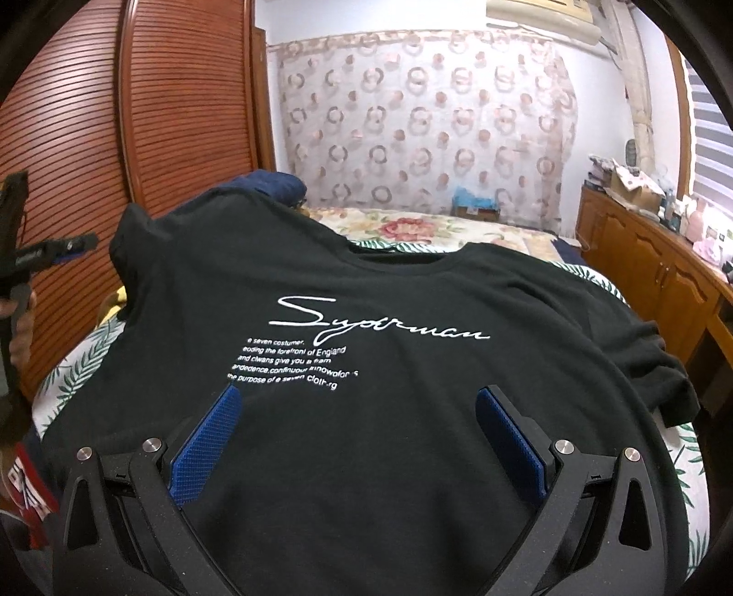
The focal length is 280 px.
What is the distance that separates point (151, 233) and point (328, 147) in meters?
2.058

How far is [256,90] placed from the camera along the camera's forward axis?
1036mm

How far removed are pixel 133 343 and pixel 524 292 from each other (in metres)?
0.395

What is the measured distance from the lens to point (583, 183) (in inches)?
58.39

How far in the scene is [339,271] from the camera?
0.323 metres

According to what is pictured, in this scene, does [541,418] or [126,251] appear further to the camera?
[126,251]

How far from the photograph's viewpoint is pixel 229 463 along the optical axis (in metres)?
0.131

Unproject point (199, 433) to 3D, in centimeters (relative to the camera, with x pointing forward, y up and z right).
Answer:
(7.5, -4.2, -5.2)

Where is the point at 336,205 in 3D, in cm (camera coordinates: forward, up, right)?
(221.7, 81.3, -17.7)

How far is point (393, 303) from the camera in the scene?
0.270m

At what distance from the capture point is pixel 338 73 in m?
1.599

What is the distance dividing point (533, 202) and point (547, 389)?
6.825ft

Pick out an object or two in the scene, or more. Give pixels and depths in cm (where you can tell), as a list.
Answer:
- black T-shirt [367,284]: 29.9 cm
- wooden cabinet [651,266]

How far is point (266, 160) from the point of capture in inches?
51.01

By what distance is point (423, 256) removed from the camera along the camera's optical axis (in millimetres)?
344

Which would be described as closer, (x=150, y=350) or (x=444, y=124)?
(x=150, y=350)

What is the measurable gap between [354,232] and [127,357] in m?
1.127

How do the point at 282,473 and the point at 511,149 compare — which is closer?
the point at 282,473
